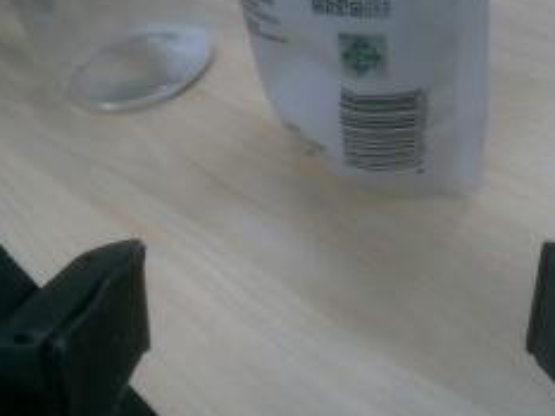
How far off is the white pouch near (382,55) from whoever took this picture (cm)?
13.8 centimeters, roughly.

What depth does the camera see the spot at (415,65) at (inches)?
I'd say 5.5 inches.

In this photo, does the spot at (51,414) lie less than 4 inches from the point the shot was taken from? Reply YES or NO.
YES.

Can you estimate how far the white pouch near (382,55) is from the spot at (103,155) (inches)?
approx 5.3 inches

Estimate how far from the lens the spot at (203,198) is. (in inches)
It's roughly 7.7 inches from the lens.

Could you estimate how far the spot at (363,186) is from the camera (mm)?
The camera is 183 millimeters from the spot at (363,186).

